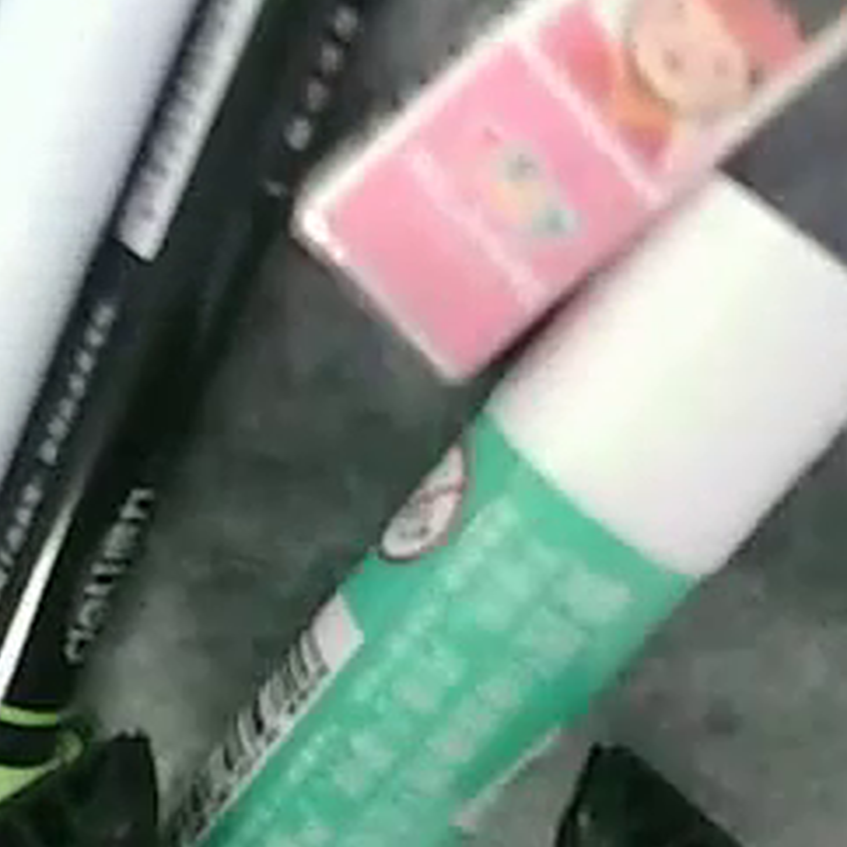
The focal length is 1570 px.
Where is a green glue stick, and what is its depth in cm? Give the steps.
Position in the image: (698, 379)
Edges: (355, 571), (546, 741)
Span in pixels = √((546 - 355)² + (741 - 571)²) = 256 px
Real span ≈ 1.8 cm
Distance = focal length × real span / span in pixels = 1570 × 1.8 / 256 = 11.0 cm
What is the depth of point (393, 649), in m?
0.11
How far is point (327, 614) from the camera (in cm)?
11.6
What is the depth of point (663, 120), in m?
0.10
